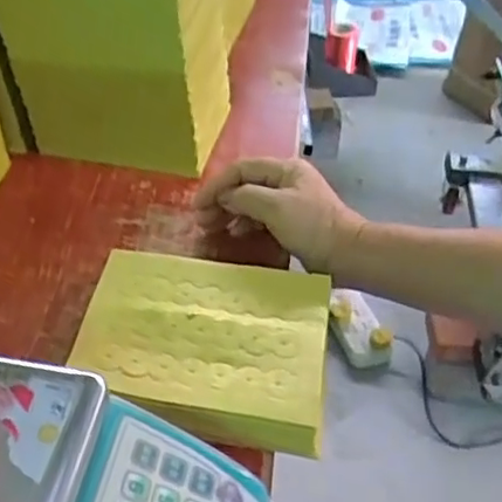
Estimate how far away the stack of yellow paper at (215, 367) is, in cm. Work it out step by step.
Endpoints: (76, 334), (325, 367)
True span ≈ 17.0 cm
Span in pixels = √((325 − 76)² + (367 − 334)²) = 251 px
Focal length ≈ 700 px
Depth = focal length × true span ÷ span in pixels = 700 × 17.0 ÷ 251 = 47.4 cm
